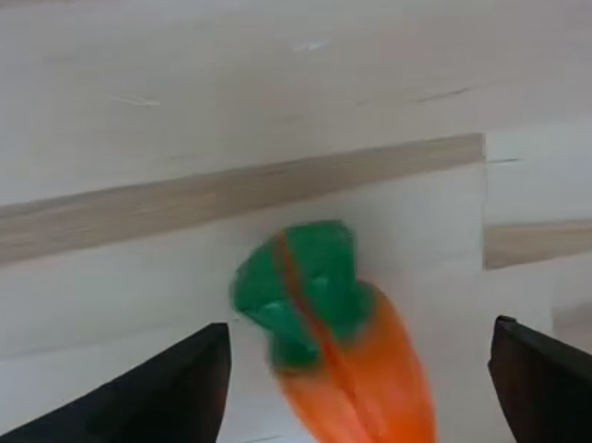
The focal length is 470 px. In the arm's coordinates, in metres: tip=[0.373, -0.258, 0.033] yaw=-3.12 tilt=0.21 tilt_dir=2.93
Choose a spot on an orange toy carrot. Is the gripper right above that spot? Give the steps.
Orange toy carrot: at (346, 366)
Going straight down, the gripper lands at: (351, 332)
Gap right in the picture ≈ -0.002 m
Gap up in the picture ≈ -0.007 m
Picture right, in the arm's axes = (cos(yaw), sin(yaw)) = (cos(-3.12), sin(-3.12)) = (-1.000, -0.022)
Picture up, in the arm's axes = (-sin(yaw), cos(yaw)) = (0.022, -1.000)
Move = gap right × picture right + gap up × picture up = -0.002 × (-1.000, -0.022) + (-0.007) × (0.022, -1.000) = (0.002, 0.007) m
Target = tip + move = (0.373, -0.258) + (0.002, 0.007) = (0.375, -0.251) m
Length of the move = √(0.002² + 0.007²) = 0.007 m
Lined up (within 0.02 m)? 0.007 < 0.02, so yes
